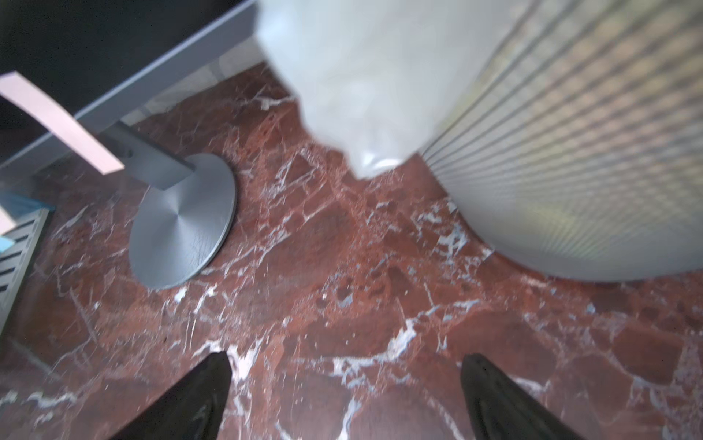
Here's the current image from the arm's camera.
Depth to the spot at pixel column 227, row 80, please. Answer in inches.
about 18.3 in
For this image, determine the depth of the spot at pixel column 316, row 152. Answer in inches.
about 13.0 in
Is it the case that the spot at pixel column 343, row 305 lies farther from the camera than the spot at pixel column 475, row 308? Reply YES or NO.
YES
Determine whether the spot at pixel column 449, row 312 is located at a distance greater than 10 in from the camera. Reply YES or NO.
NO
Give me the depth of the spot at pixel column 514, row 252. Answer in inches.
about 7.6 in
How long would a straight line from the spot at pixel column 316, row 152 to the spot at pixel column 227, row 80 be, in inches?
about 10.9 in
